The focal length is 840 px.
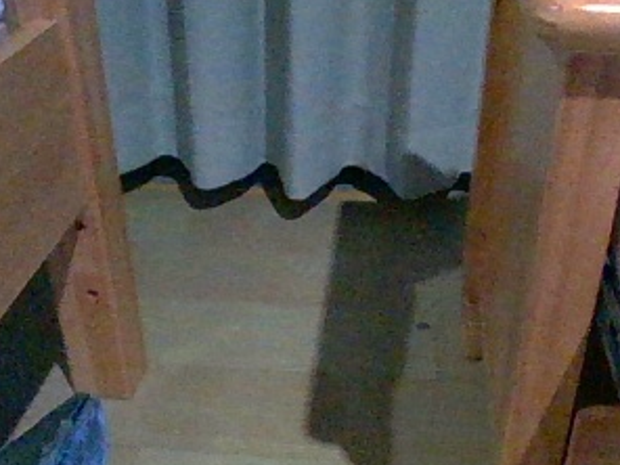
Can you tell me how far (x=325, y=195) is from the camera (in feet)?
4.035

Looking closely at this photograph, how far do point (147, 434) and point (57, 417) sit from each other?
749 mm

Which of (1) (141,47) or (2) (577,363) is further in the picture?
(1) (141,47)

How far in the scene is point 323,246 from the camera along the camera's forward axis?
1114 mm

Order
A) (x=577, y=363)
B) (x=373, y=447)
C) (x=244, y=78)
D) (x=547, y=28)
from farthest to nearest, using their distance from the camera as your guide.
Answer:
1. (x=244, y=78)
2. (x=373, y=447)
3. (x=577, y=363)
4. (x=547, y=28)

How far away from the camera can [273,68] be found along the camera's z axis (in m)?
1.086

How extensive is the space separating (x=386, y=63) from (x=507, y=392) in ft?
2.211

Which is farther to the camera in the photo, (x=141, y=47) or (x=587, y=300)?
(x=141, y=47)

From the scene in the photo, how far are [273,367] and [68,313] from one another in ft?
0.759

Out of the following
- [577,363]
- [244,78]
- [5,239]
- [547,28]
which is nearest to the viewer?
[547,28]

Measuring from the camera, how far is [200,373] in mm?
888

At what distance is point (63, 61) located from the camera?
0.640 meters

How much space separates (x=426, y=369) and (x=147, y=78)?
53.8cm

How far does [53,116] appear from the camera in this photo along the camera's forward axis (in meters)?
0.621

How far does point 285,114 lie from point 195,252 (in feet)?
0.707

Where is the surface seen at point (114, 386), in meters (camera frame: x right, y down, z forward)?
(-0.189, 0.149, 0.817)

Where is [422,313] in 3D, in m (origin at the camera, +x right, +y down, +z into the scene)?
(0.133, 0.095, 0.981)

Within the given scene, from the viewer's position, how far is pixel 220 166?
1.143m

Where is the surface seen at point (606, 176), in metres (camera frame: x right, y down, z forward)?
(0.140, -0.026, 0.388)

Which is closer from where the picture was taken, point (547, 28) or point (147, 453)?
point (547, 28)

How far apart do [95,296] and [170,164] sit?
54.4 centimetres

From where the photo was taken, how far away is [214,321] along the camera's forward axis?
0.971 m

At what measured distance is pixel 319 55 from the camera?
1.057 m
